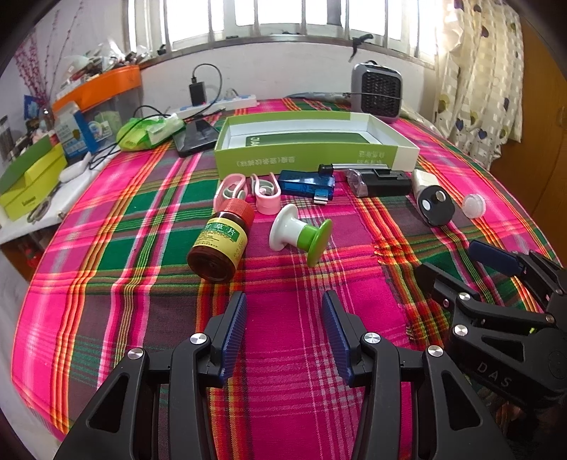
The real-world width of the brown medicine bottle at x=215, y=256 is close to 1.1 inches.
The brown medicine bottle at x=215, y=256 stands 1.2 inches high.
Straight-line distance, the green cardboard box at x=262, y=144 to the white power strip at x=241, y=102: 11.6 inches.
